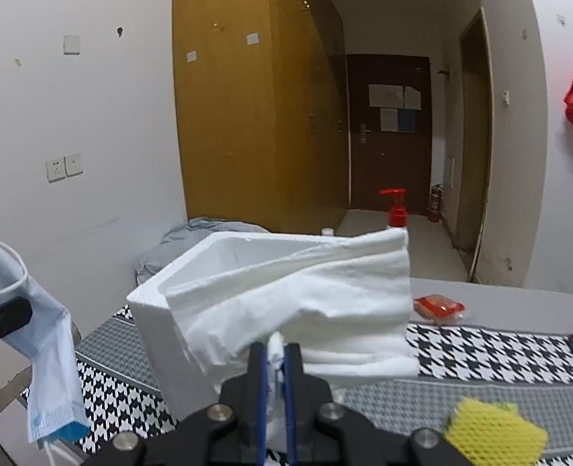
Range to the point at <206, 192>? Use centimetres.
168.2 centimetres.
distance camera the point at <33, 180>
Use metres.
0.824 metres.
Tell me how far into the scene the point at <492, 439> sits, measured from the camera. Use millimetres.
188 millimetres.
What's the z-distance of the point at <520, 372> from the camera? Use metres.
0.298 metres.
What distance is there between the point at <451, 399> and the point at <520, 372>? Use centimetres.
12.9 centimetres.
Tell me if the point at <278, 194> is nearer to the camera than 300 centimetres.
Yes.
